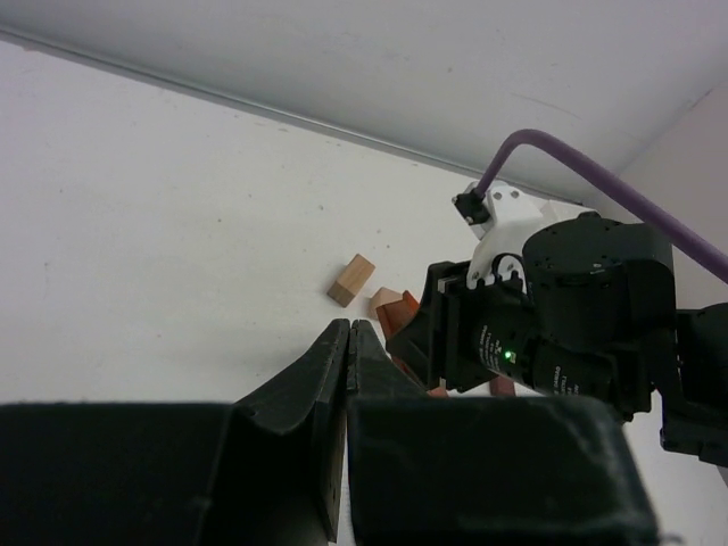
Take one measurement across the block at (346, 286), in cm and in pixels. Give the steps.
Actual span ≈ 6.3 cm
Opposite edges: (335, 301), (367, 260)
Span in pixels = √((367 - 335)² + (301 - 260)²) = 52 px
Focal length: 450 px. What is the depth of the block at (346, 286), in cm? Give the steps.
Distance = focal length · actual span / span in pixels = 450 · 6.3 / 52 = 54.5 cm
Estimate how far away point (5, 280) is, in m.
0.390
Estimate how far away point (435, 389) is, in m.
0.340
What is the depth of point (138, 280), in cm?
44.2
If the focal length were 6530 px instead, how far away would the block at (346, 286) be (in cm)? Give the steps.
Distance = focal length · actual span / span in pixels = 6530 · 6.3 / 52 = 791.1 cm
